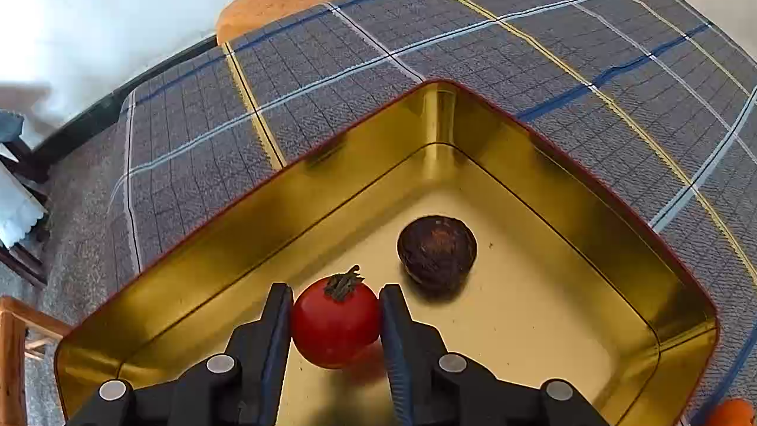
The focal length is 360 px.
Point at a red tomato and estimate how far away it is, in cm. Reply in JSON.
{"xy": [334, 324], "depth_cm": 10.4}
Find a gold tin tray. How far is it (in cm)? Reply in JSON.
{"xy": [560, 179], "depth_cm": 13.1}
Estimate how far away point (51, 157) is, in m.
1.402
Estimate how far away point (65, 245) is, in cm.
112.1
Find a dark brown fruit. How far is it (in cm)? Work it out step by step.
Location: (436, 253)
Edge pixels: (408, 278), (470, 229)
Apparent size = √((470 − 408)² + (278 − 229)²) = 79 px
Physical size ≈ 3.4 cm
Distance from the camera = focal length × physical size / apparent size = 360 × 3.4 / 79 = 15.5 cm
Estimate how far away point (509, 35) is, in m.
0.246
